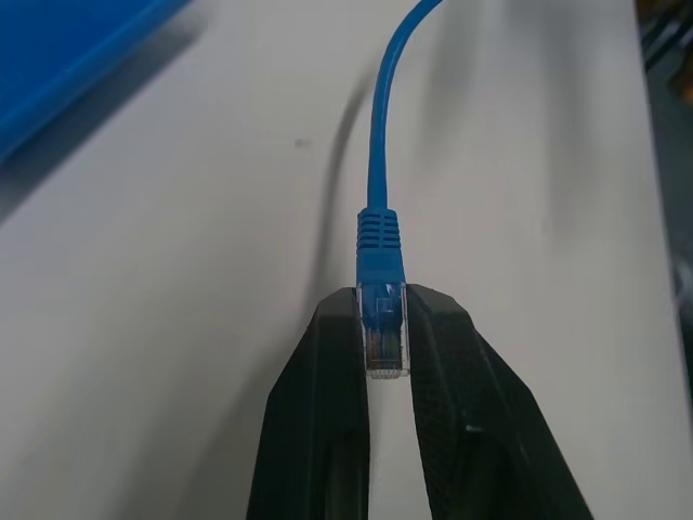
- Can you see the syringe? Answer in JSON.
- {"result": false}
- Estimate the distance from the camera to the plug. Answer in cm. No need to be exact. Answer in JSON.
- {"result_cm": 9}
